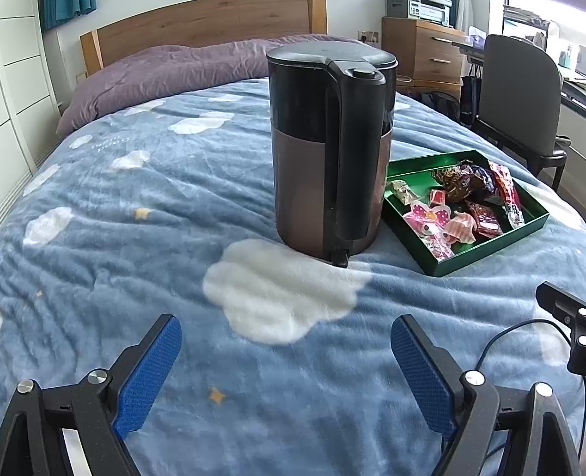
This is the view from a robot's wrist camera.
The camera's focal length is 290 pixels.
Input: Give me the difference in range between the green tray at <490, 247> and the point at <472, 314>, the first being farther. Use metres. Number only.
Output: 0.052
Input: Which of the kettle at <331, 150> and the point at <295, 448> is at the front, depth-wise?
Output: point at <295, 448>
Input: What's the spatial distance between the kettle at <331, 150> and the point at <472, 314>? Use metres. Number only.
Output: 0.235
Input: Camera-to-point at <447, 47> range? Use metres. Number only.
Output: 1.383
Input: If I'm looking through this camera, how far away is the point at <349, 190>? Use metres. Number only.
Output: 0.213
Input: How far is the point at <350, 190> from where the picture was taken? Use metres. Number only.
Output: 0.213
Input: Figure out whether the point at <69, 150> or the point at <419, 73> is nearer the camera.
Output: point at <69, 150>
